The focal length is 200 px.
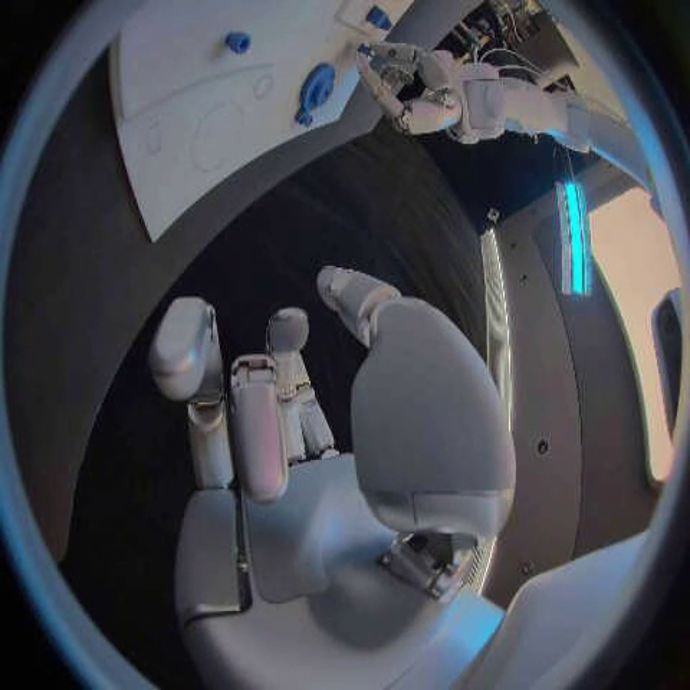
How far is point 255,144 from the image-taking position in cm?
18.1

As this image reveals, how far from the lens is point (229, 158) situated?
0.16 m
